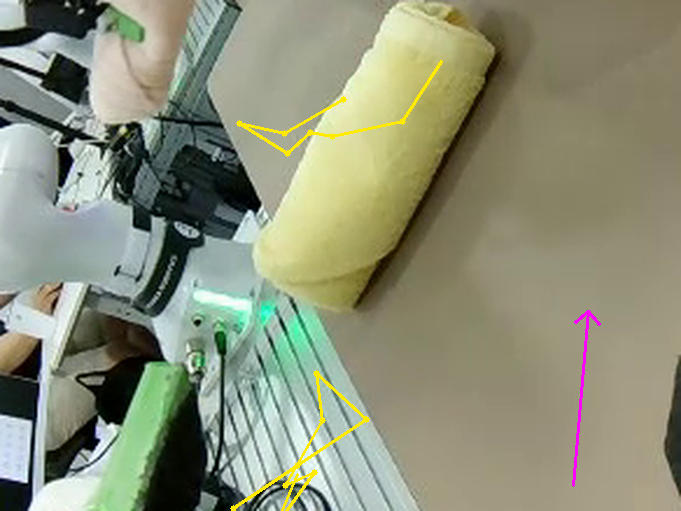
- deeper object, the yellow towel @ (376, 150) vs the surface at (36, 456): The surface at (36, 456)
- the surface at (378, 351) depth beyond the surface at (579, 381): 17cm
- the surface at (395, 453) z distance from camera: 50cm
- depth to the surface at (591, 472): 37cm
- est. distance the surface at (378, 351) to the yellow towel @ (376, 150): 13cm
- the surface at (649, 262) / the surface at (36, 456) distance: 116cm
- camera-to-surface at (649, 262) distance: 38cm
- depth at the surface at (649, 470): 34cm
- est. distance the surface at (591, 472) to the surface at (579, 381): 5cm
